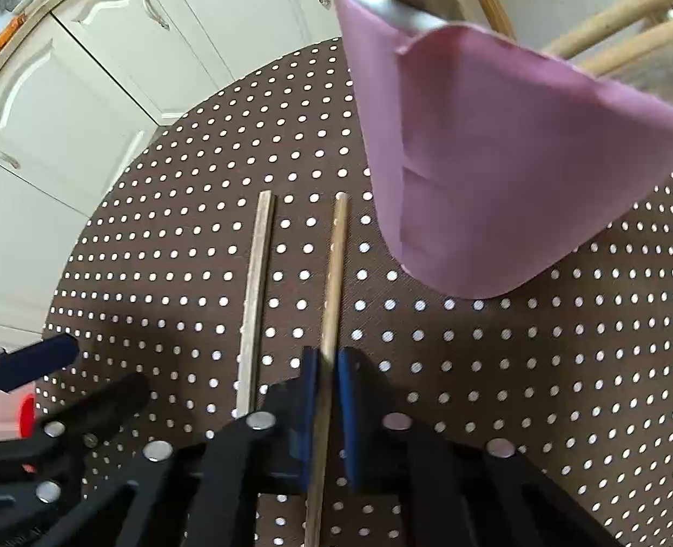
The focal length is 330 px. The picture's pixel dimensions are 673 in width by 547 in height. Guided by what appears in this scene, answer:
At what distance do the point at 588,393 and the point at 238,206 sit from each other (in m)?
0.16

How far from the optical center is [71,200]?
29.21 inches

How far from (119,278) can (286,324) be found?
94mm

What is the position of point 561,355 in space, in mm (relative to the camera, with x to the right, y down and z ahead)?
(83, 30, 100)

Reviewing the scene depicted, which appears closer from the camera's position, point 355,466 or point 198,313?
point 355,466

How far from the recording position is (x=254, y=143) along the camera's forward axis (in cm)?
14.8

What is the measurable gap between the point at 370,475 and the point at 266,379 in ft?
0.21

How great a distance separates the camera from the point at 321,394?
0.363 feet

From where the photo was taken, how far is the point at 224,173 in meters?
0.15

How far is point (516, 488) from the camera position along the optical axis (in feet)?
0.17

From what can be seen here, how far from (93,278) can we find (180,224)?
2.56 inches

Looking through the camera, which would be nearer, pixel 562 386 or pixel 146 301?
pixel 562 386

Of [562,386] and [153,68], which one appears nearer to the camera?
[562,386]

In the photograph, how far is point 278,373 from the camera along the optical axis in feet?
0.38

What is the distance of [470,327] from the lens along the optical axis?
109 mm

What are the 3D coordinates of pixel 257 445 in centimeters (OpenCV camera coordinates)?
(-1.8, 4.0, 6.9)

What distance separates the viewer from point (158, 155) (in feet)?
0.53

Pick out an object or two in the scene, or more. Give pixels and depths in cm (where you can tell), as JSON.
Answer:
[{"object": "pink holder", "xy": [476, 153]}, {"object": "darker chopstick", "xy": [335, 267], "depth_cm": 12.3}, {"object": "paler chopstick", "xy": [256, 278], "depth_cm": 12.7}]
